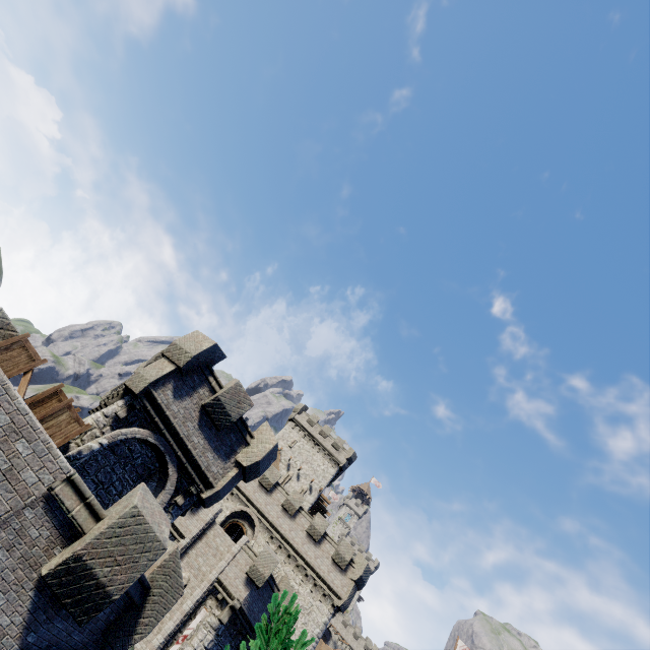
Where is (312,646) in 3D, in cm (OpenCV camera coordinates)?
(-95, 2394, 2420)

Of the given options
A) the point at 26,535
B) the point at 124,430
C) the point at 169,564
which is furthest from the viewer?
the point at 124,430

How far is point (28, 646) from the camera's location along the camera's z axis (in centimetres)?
632

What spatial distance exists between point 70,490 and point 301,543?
85.4 ft

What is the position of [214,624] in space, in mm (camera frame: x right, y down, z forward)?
(-6908, 18751, 20375)

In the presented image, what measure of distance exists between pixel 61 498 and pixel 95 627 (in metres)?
3.72

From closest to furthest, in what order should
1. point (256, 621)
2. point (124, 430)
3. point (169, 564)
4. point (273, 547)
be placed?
point (169, 564)
point (124, 430)
point (256, 621)
point (273, 547)

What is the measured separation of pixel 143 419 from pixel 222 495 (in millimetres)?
4457

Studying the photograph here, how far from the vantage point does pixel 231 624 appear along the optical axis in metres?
20.9

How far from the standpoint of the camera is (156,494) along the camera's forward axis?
12.4 m

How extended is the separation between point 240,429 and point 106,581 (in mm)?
7719

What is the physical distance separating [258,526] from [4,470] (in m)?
25.8

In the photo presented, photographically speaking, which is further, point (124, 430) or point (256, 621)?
point (256, 621)

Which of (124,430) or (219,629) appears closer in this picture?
(124,430)

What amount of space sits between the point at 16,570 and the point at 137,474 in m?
9.50

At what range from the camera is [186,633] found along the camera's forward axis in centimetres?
1950

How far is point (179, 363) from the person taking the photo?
1321cm

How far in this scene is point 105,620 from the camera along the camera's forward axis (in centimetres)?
803

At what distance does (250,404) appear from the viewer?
14484 millimetres

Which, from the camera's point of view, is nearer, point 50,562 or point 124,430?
point 50,562

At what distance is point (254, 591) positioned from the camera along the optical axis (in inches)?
864

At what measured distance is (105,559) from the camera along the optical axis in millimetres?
6750

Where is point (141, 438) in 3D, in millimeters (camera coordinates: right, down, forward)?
(-6804, 4203, 12062)
